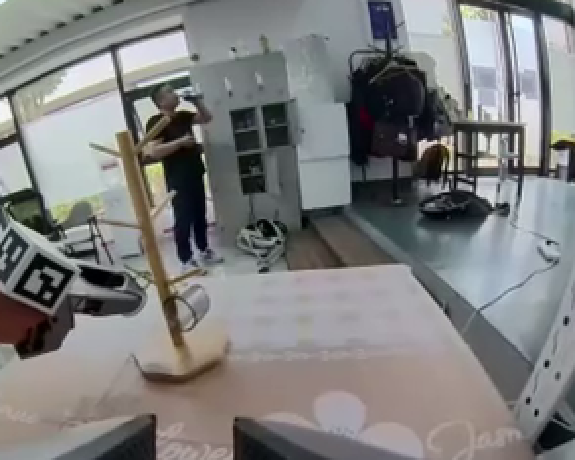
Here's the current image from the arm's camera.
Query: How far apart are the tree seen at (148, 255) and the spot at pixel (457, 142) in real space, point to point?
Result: Straight-line distance, the tree seen at (148, 255) to the spot at pixel (457, 142): 3.76 metres.
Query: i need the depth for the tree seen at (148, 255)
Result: In camera coordinates, the tree seen at (148, 255) has a depth of 0.37 metres.
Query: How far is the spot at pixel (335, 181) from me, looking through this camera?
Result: The spot at pixel (335, 181) lies at roughly 3.08 metres from the camera.
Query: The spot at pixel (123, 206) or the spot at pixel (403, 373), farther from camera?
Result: In terms of distance to the camera, between the spot at pixel (123, 206) and the spot at pixel (403, 373) the larger belongs to the spot at pixel (123, 206).
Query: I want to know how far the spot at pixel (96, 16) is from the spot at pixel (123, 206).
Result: The 3D distance between the spot at pixel (96, 16) and the spot at pixel (123, 206) comes to 2.29 metres.
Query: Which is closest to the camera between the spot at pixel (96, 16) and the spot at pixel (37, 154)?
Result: Between the spot at pixel (96, 16) and the spot at pixel (37, 154), the lens is nearest to the spot at pixel (96, 16).
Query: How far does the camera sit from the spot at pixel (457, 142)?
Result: The distance from the camera to the spot at pixel (457, 142) is 3.30 metres.
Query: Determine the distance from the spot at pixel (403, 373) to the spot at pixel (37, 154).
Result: A straight line from the spot at pixel (403, 373) to the spot at pixel (37, 154) would be 4.65 metres long.
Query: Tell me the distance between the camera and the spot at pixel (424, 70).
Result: Judging by eye, the spot at pixel (424, 70) is 3.21 metres from the camera.
